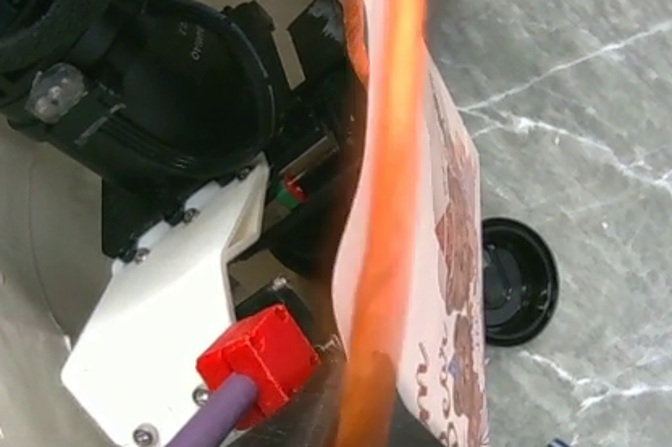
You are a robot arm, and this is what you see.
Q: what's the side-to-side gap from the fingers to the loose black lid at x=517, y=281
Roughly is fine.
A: Right 11 cm.
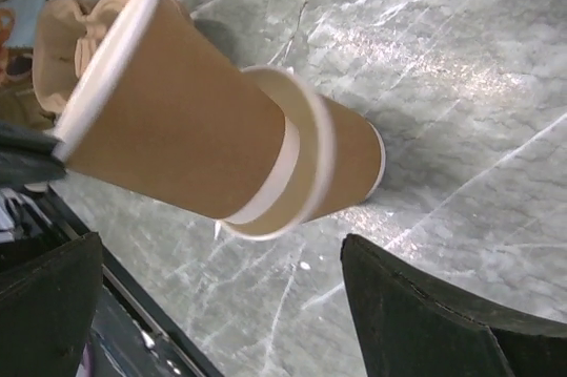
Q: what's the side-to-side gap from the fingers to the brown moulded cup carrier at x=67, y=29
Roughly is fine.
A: Left 16 cm.
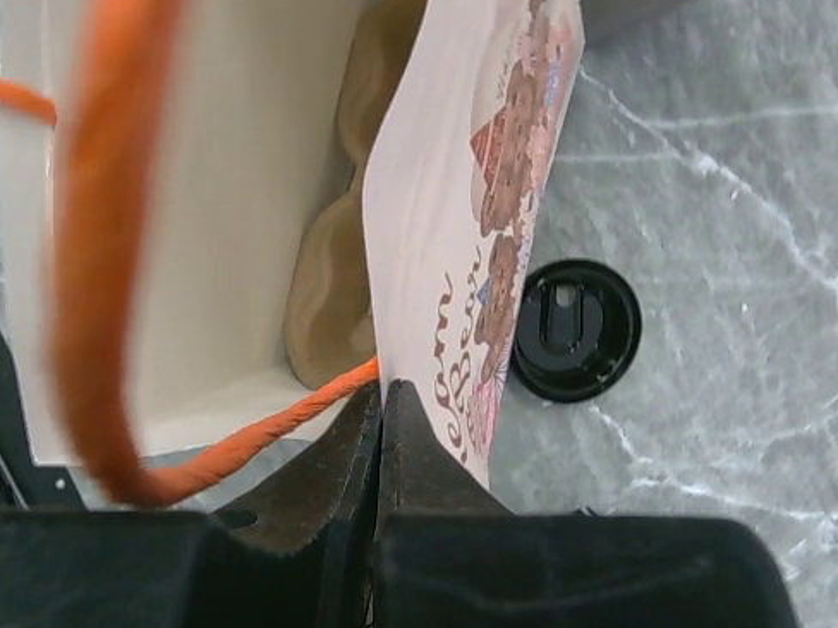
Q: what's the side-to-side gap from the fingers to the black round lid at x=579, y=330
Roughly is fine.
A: Right 11 cm.
